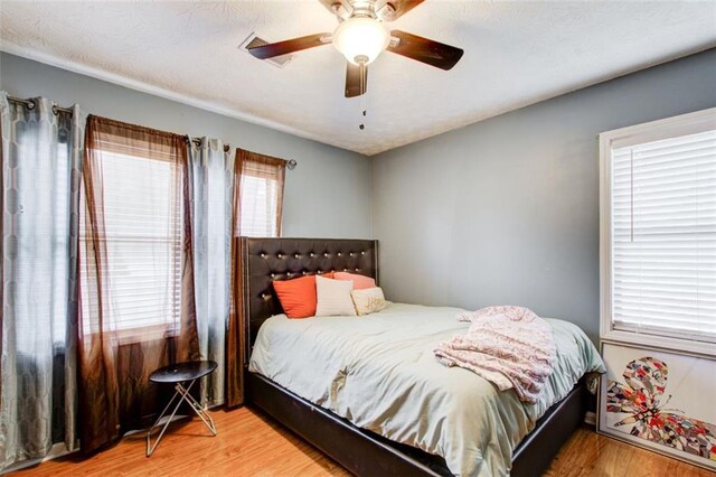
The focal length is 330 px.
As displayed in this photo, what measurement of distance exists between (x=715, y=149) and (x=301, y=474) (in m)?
3.16

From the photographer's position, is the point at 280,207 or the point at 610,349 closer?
the point at 610,349

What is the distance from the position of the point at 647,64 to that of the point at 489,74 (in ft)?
3.30

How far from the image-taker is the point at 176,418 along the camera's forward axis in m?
2.52

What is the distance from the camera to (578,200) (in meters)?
2.48

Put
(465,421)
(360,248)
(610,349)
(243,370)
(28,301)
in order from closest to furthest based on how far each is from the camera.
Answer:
(465,421), (28,301), (610,349), (243,370), (360,248)

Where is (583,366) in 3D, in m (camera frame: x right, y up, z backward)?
(1.45, -0.82, -2.10)

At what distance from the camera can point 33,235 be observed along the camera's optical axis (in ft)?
6.41

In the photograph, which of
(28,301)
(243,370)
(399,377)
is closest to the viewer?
(399,377)

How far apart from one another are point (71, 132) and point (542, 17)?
2.89 m

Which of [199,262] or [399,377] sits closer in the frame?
[399,377]

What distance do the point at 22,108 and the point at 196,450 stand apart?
2383mm

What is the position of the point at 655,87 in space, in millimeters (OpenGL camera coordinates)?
(1987, 1007, -2184)

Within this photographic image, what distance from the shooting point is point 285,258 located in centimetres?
304

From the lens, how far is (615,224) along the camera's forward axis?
233 centimetres

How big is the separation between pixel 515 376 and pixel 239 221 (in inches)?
92.4

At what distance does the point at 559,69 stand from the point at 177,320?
10.8 ft

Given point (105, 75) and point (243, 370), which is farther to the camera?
point (243, 370)

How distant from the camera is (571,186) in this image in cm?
252

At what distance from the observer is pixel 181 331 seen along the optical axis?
2.49 metres

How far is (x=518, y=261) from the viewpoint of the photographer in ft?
9.16

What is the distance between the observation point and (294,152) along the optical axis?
340 centimetres

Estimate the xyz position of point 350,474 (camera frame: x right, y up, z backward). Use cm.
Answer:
(-4, -136, -189)
